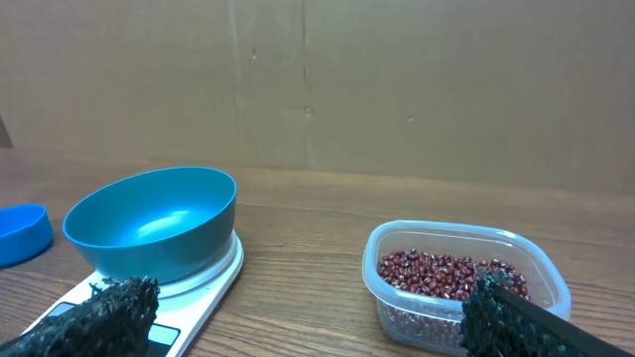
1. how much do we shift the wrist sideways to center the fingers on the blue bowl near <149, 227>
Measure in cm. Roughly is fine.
left: 21
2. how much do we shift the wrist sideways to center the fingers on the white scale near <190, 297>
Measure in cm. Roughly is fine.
left: 12
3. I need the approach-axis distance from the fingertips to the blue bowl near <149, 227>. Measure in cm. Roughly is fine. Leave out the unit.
26
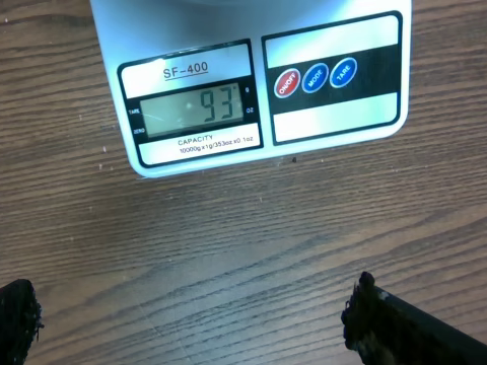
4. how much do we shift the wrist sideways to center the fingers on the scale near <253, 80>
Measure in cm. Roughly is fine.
right: 3
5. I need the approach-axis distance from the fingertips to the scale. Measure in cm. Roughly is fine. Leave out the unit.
10
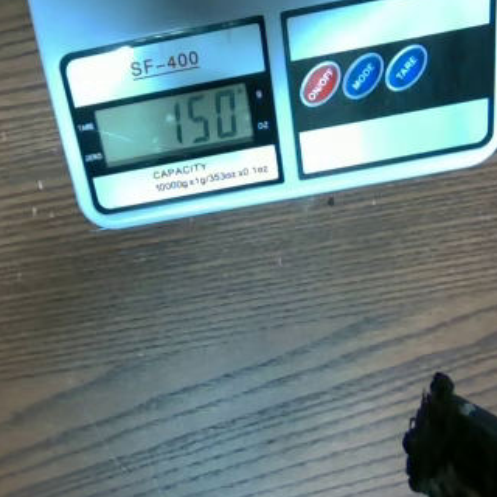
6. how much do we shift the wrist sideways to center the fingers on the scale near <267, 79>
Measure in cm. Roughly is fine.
right: 3
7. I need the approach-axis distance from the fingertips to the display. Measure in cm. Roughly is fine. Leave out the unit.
10
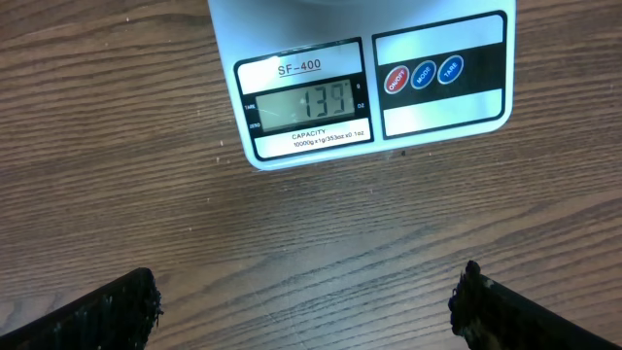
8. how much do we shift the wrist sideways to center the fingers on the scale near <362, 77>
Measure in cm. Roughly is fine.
right: 3
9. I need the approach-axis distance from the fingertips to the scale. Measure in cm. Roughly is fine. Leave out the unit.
10
